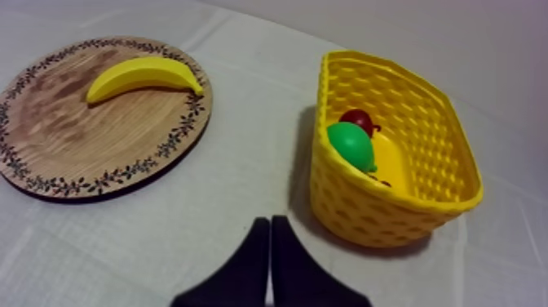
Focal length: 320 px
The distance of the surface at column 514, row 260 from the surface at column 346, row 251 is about 10.8 in.
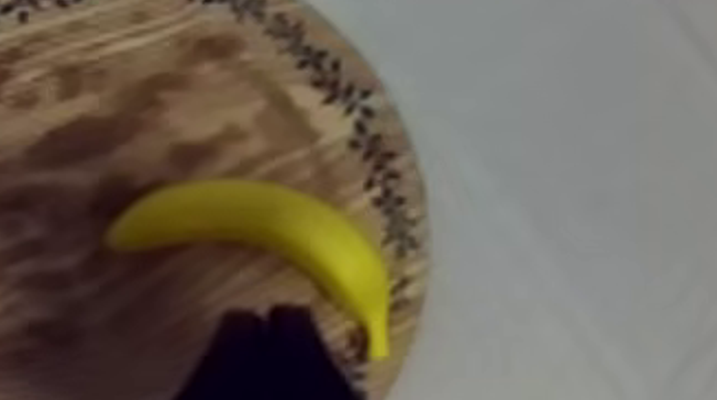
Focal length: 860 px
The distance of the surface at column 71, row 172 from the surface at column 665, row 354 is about 13.9 in.
